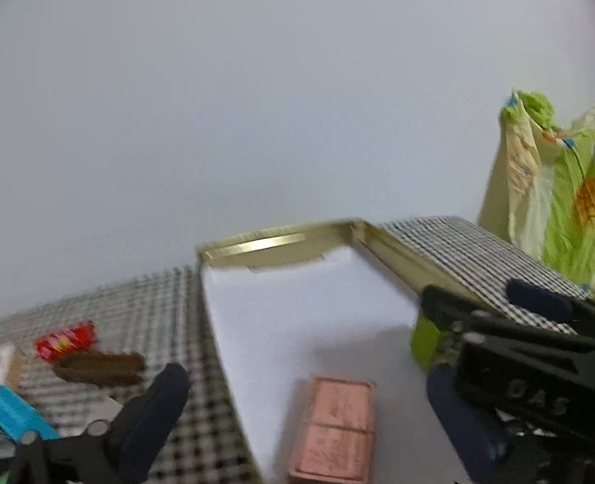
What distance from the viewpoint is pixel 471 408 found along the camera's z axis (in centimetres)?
6.4

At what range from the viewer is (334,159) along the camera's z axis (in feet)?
1.27

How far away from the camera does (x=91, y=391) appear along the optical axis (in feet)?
0.56

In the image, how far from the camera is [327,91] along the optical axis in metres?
0.34

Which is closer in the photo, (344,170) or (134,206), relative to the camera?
(134,206)

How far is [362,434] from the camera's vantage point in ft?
0.42

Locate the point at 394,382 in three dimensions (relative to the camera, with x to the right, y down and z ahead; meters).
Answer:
(0.071, 0.101, 0.185)

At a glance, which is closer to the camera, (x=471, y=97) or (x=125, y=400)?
(x=125, y=400)

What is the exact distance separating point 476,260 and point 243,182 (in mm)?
337

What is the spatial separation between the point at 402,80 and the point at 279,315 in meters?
0.37

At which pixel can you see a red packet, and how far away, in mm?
(64, 342), 185 mm

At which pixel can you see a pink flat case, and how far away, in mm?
(334, 434), 131 mm

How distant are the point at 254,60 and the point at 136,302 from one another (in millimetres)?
305

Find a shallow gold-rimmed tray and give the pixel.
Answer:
[268, 244]

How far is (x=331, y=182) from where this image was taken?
402 millimetres

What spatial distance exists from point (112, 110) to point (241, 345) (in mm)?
288

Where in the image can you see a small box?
[3,363]

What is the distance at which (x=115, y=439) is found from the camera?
0.05m

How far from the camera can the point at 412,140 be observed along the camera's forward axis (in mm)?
421

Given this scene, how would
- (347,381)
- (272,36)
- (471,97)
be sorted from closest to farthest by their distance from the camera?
(347,381)
(272,36)
(471,97)

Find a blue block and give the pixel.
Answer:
(17, 415)

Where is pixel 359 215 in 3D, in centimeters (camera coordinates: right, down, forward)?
(9.6, -4.2, 44.6)
